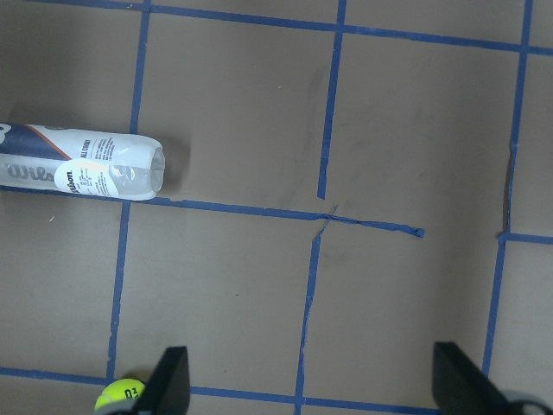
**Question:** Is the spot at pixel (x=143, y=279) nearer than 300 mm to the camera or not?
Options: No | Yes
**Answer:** No

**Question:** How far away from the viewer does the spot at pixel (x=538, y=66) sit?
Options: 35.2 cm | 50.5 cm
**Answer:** 50.5 cm

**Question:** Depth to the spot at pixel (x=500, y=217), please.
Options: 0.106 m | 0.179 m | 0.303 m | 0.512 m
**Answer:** 0.512 m

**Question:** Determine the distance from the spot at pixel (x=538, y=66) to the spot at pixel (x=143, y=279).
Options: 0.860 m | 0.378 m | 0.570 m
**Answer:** 0.570 m

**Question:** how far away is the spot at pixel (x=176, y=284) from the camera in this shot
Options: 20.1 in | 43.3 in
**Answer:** 20.1 in

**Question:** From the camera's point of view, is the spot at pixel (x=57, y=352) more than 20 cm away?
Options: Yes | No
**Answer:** Yes

